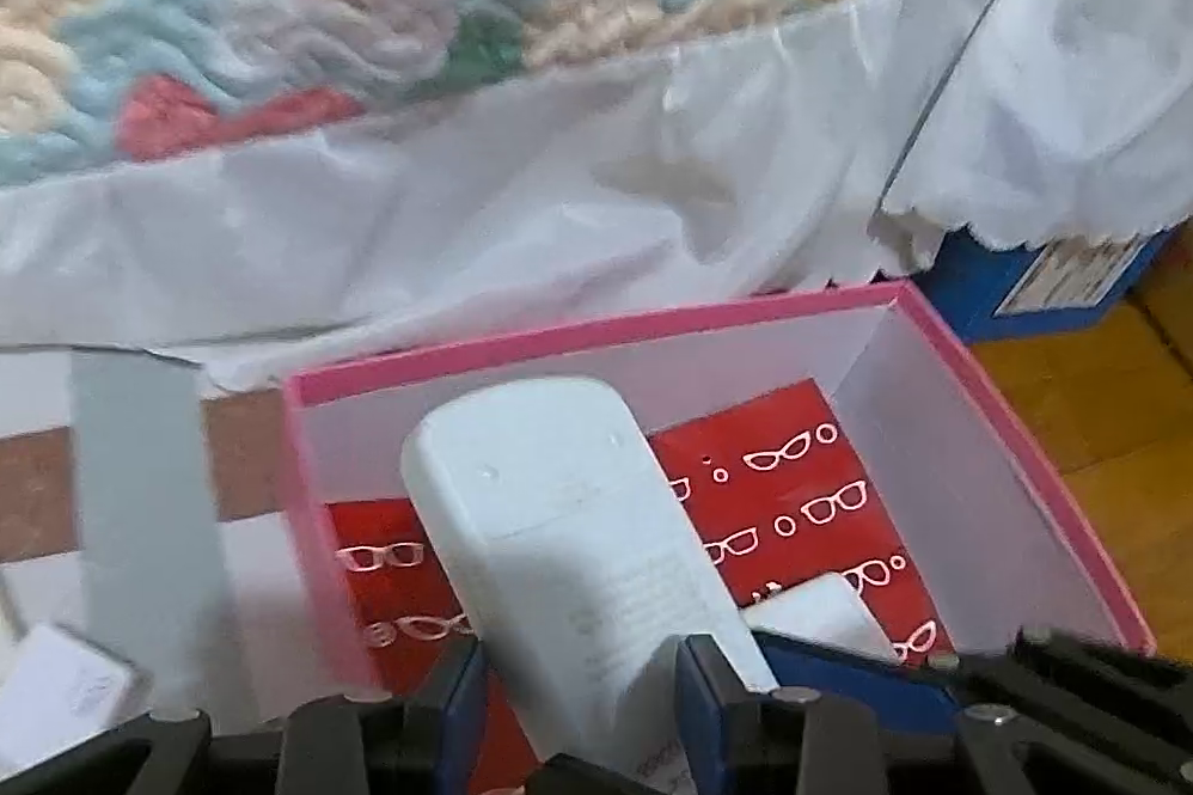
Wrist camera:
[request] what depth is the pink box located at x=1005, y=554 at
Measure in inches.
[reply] Approximately 14.5 in.
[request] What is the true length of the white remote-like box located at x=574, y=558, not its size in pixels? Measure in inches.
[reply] Approximately 2.9 in.
